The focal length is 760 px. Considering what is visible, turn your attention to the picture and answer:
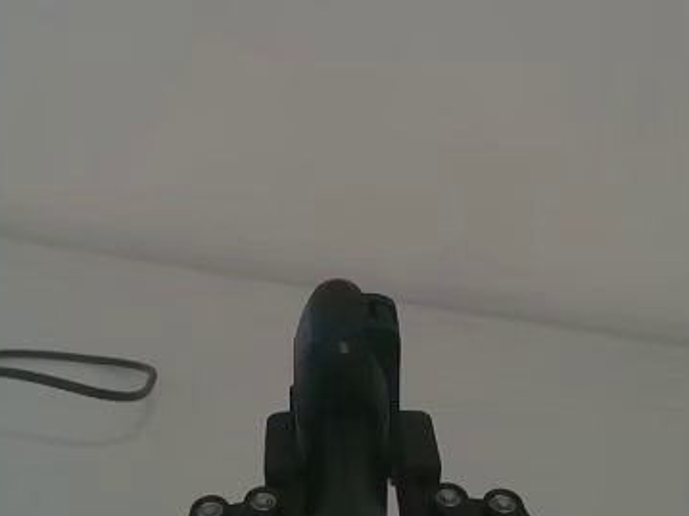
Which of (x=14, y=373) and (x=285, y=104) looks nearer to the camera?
(x=14, y=373)

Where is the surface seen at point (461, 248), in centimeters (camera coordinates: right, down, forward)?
(9.8, -0.8, 64.3)

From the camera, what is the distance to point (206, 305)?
1.979 ft

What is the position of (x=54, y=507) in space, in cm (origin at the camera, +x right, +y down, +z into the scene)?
(-15.2, 13.1, 38.7)

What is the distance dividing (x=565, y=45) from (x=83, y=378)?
415mm

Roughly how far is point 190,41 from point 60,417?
1.099ft

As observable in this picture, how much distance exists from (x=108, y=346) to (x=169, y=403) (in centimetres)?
9.4

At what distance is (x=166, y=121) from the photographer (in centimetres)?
67.2

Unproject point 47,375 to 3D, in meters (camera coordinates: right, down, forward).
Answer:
(-0.201, 0.079, 0.499)

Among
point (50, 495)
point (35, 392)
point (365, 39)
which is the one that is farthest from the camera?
point (365, 39)

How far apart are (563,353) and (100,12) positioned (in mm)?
474

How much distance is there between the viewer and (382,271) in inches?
26.45

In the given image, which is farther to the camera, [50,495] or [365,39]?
[365,39]

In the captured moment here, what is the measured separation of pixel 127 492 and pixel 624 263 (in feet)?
1.368

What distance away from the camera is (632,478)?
0.422m

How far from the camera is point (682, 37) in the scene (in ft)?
1.749

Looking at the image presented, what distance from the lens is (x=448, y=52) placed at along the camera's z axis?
582mm

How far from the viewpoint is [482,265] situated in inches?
25.37

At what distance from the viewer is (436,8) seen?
571mm

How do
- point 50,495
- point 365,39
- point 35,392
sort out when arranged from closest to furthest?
point 50,495, point 35,392, point 365,39

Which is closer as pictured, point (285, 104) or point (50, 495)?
point (50, 495)

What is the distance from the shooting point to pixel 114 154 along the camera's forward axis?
70.2cm

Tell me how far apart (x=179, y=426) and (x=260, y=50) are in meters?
0.322
